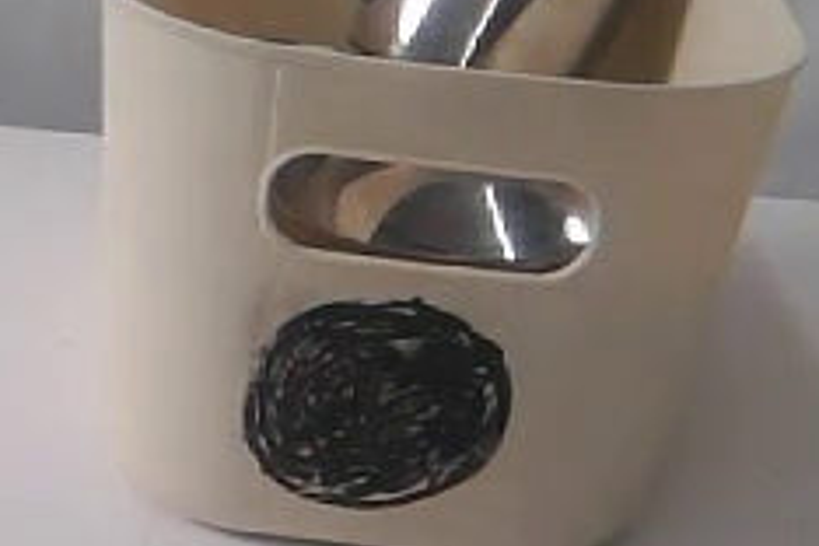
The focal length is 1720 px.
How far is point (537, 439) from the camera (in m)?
0.443
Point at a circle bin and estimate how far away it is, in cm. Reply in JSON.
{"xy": [327, 393], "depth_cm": 43.7}
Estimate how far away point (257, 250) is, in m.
0.416
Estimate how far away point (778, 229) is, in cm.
71.3
